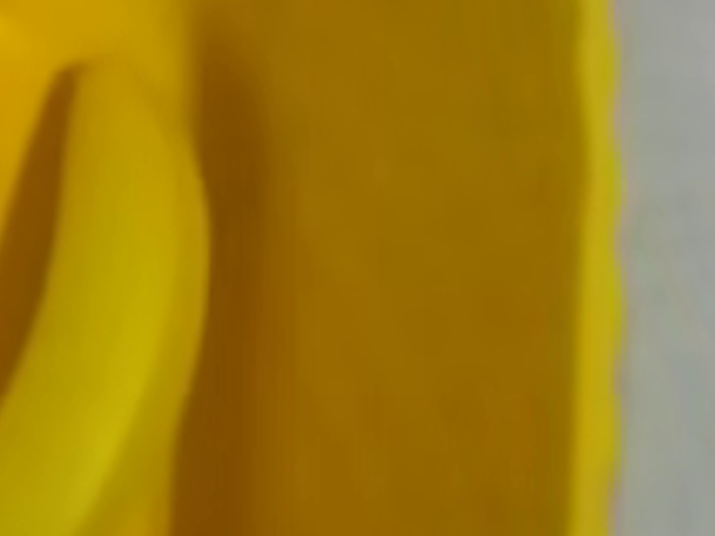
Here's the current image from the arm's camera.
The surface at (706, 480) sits 29.9 centimeters from the camera.
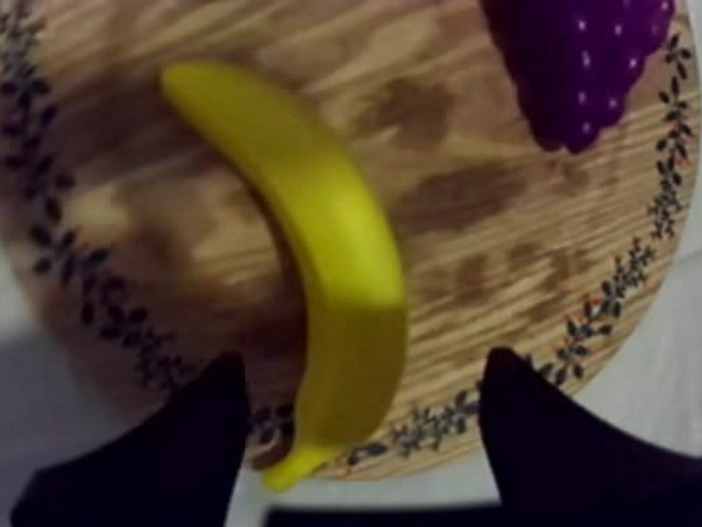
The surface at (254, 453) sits 20.7 centimeters from the camera.
